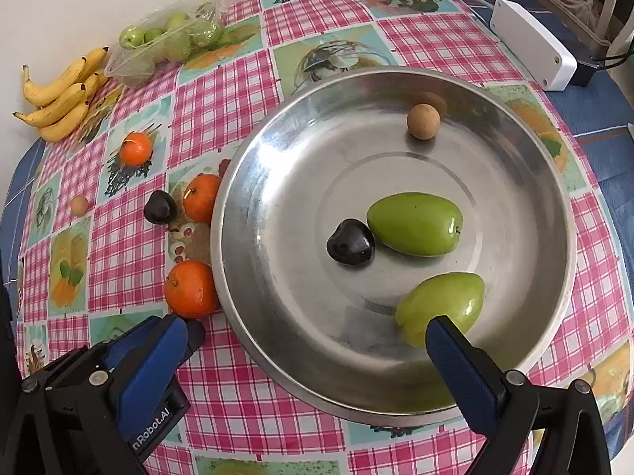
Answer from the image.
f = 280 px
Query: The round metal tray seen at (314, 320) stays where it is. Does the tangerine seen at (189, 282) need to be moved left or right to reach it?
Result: right
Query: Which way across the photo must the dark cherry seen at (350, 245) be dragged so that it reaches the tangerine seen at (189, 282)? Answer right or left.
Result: left
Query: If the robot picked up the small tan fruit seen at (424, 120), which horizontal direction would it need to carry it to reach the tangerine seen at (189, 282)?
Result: left
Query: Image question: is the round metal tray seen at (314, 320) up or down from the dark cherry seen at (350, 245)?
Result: down
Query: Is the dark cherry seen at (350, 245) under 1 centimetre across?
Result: no
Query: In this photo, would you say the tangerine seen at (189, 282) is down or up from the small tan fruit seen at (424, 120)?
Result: down
